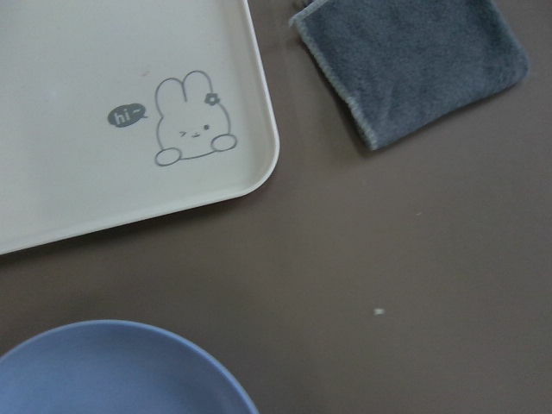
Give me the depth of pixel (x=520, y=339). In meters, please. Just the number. 0.264
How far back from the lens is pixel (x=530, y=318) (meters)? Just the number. 0.264
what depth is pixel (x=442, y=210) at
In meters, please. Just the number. 0.273
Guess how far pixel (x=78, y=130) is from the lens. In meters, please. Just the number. 0.287
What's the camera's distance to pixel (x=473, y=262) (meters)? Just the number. 0.270
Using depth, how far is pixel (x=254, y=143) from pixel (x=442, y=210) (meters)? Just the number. 0.138
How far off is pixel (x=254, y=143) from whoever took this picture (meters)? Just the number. 0.280
